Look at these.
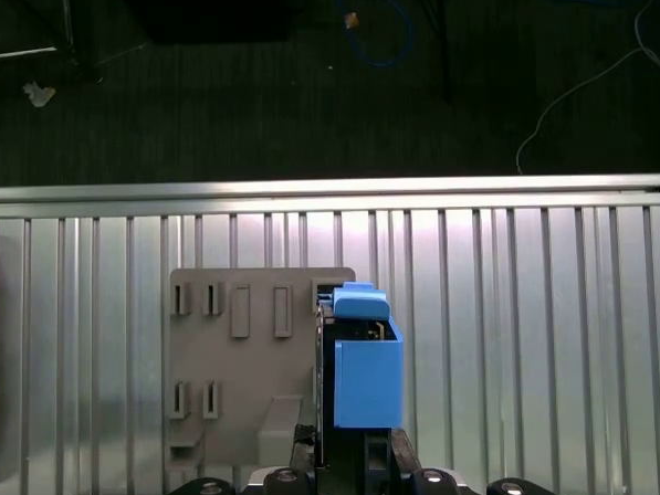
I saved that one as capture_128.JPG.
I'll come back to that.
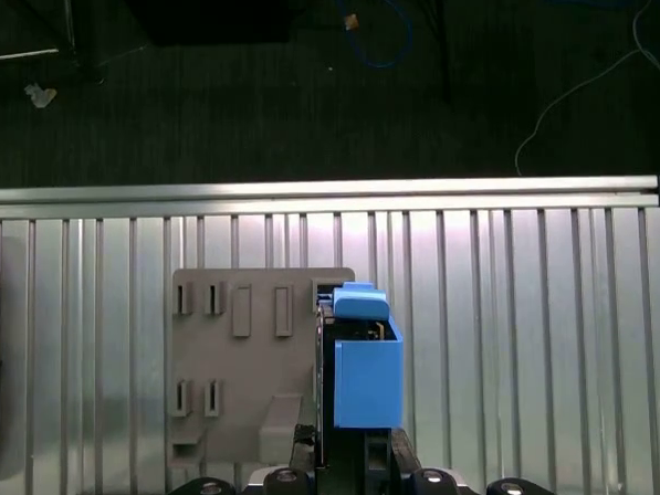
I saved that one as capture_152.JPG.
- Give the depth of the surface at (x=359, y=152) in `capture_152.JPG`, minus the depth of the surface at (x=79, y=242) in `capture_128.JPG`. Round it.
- 32 in
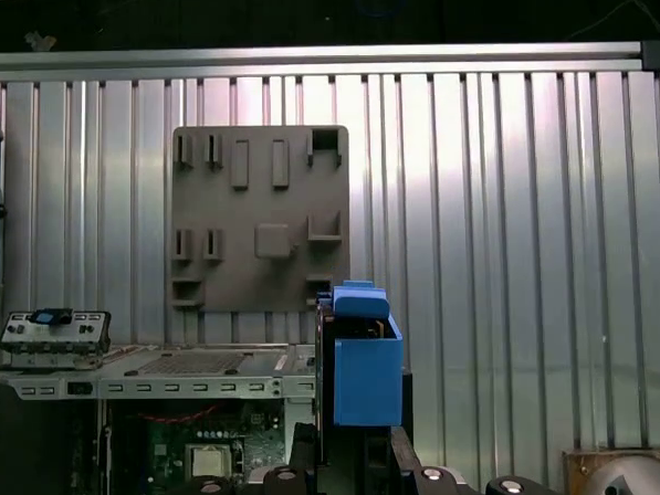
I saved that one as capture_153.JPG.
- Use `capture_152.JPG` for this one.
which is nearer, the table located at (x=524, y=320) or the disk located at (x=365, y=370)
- the disk
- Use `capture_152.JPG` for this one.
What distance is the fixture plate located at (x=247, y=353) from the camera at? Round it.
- about 19 in
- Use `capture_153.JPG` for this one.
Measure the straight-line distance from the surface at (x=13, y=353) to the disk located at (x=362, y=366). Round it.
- about 15 in
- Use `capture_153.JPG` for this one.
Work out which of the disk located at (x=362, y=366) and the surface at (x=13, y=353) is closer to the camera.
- the disk located at (x=362, y=366)
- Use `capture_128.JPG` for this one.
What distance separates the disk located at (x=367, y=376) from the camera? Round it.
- about 5 in
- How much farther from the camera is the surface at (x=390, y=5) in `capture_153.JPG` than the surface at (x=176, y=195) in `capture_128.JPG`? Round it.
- 34 in
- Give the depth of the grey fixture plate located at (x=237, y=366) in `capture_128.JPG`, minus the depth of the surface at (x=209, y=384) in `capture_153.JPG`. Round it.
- 6 in
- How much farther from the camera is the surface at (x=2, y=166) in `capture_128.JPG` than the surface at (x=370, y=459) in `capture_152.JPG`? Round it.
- 46 in
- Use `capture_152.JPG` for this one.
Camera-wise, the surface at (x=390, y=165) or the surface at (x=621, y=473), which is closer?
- the surface at (x=621, y=473)
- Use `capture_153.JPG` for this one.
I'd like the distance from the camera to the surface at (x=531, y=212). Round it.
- about 21 in
